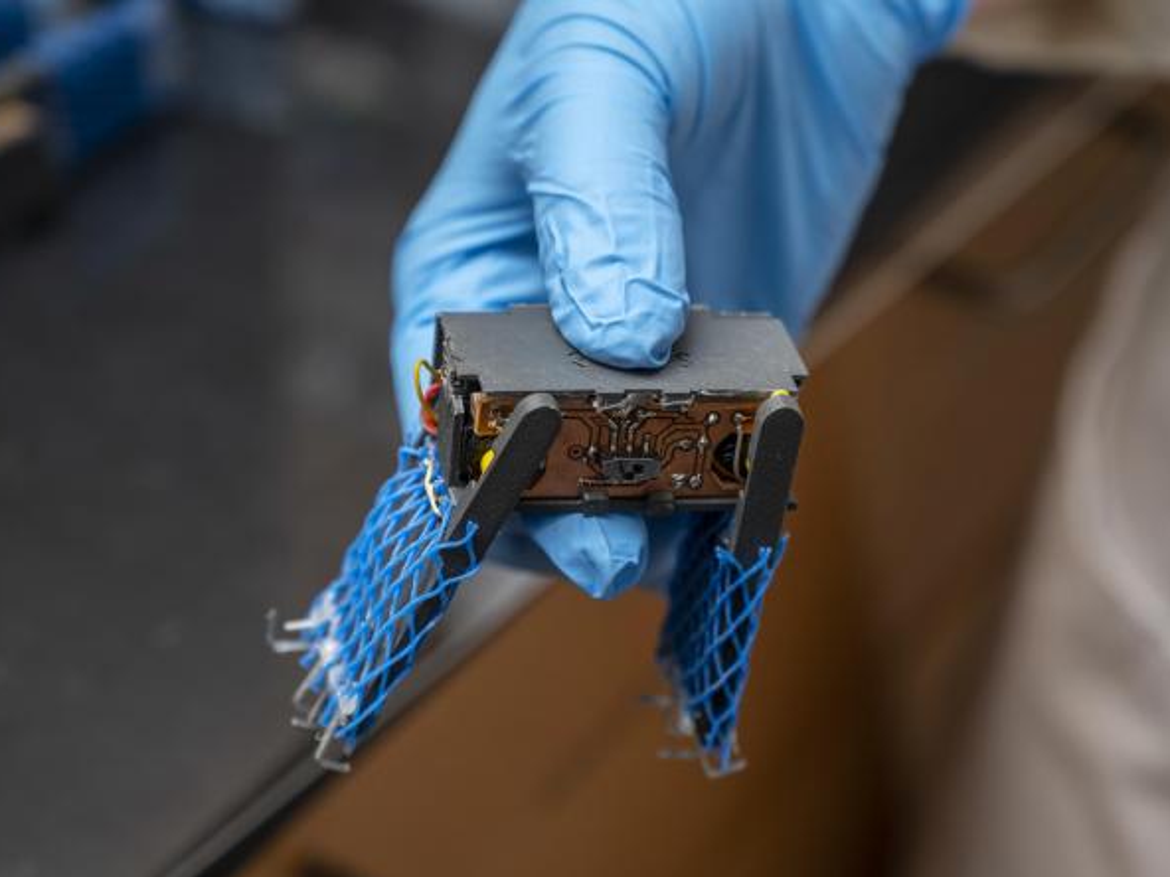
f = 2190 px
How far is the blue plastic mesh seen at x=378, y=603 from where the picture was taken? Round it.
13 inches.
